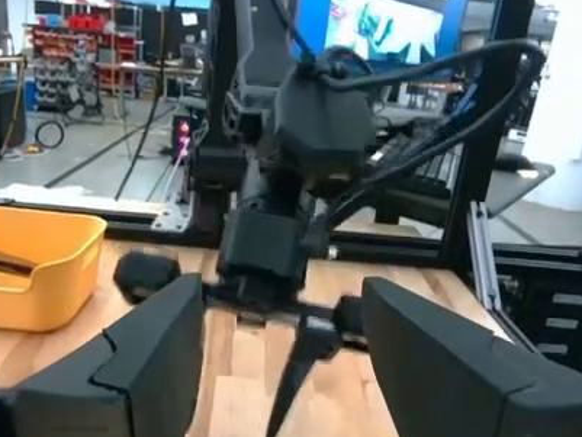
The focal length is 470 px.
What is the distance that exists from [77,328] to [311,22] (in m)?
0.739

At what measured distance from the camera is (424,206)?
0.830 metres

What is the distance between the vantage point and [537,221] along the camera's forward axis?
11.768 feet

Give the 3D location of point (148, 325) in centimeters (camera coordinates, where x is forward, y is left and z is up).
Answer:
(7.6, 2.4, -1.8)

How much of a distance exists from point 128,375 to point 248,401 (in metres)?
0.358

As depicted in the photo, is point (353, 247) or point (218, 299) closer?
point (218, 299)

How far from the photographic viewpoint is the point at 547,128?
3.856 m

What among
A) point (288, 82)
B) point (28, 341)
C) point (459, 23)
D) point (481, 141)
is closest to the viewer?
point (288, 82)

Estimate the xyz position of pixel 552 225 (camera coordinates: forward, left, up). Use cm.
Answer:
(351.1, -182.7, -4.9)

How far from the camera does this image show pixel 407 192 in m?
0.853

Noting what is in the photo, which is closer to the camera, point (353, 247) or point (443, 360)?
point (443, 360)

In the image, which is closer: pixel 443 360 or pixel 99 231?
pixel 443 360

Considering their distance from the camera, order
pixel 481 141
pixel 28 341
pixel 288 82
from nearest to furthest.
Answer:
pixel 288 82, pixel 28 341, pixel 481 141

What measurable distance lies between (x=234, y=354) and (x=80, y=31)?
15.530 feet

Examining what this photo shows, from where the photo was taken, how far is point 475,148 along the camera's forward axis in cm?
64.9

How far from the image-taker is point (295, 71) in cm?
29.2

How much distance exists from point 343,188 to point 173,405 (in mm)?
237

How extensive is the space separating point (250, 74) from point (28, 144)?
172.51 inches

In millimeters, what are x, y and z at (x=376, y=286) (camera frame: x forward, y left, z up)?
(101, -18, -14)

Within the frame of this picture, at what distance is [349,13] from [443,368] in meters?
1.030

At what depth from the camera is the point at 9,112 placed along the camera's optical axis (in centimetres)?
375.0

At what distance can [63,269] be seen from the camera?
416 mm

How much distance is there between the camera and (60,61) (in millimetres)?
4354
